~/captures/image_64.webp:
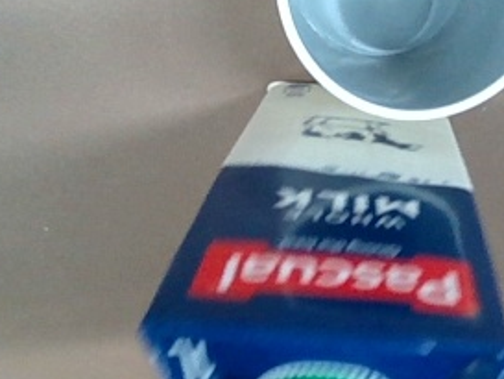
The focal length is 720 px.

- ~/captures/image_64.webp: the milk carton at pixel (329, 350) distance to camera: 4.7 inches
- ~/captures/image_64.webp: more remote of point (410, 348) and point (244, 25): Point (244, 25)
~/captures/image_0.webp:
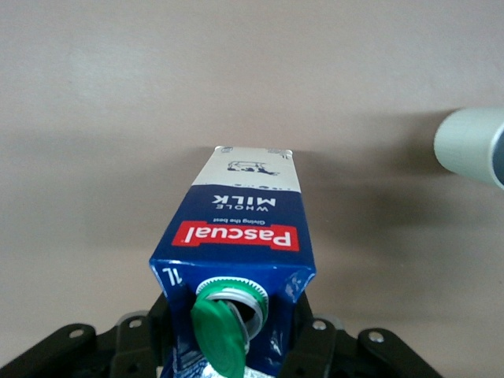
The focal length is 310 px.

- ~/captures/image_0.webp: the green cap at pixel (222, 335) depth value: 4.6 inches
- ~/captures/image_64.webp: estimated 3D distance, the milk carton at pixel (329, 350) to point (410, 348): 0.5 inches
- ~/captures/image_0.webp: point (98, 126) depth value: 14.0 inches
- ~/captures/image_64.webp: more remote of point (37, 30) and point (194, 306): Point (37, 30)
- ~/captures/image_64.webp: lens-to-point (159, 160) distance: 12.6 inches
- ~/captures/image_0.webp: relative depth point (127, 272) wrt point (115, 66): 2.5 inches
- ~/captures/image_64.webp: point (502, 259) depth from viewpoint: 12.8 inches
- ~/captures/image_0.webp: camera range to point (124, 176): 14.6 inches
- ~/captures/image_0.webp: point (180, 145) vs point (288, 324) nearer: Point (288, 324)
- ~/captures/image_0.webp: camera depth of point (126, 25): 12.9 inches
